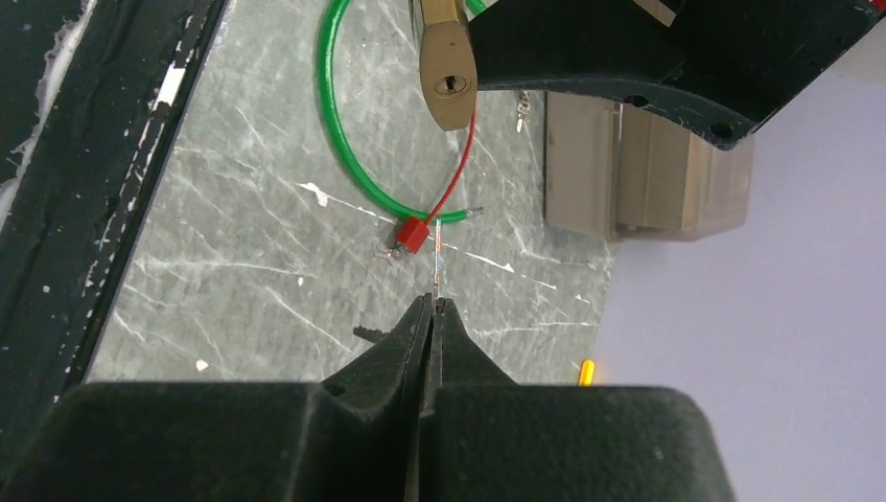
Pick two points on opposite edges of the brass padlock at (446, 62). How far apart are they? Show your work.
Physical size ~ 1.5 cm
Edges: (420, 66), (473, 59)
Size in the image = sqrt((473 - 420)**2 + (66 - 59)**2) = 53 px
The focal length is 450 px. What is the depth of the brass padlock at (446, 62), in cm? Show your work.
Distance from the camera = focal length * physical size / size in the image = 450 * 1.5 / 53 = 12.7 cm
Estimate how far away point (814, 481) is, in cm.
56.5
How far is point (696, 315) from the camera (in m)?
0.712
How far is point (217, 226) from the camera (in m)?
0.370
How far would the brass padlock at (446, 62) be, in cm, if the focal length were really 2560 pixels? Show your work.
Distance from the camera = focal length * physical size / size in the image = 2560 * 1.5 / 53 = 72.5 cm
